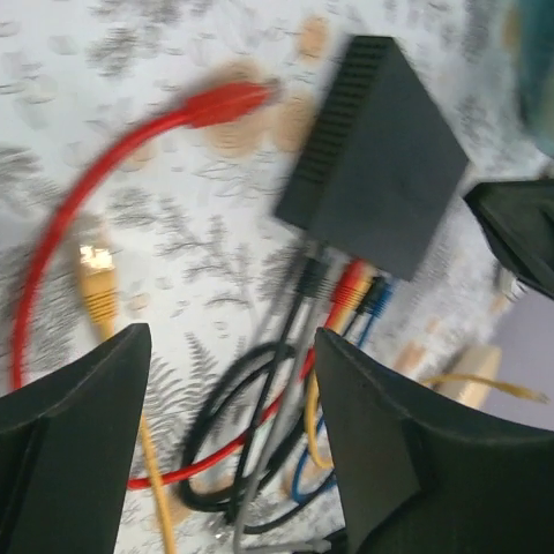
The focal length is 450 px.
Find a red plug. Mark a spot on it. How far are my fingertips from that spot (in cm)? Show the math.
Where the fingertips would meet: at (230, 336), depth ≈ 14.9 cm
Red plug: at (226, 103), depth ≈ 17.4 cm
Ahead = object depth − fingertip depth = 17.4 − 14.9 = 2.5 cm
Right of the fingertips ≈ -0.2 cm
Down from the fingertips ≈ -8.6 cm
Total distance = √(ahead² + right² + down²) = √(2.5² + (-0.2)² + (-8.6)²) = 9.0 cm
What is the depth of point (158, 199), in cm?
18.6
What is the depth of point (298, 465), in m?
0.374
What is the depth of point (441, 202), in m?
0.319
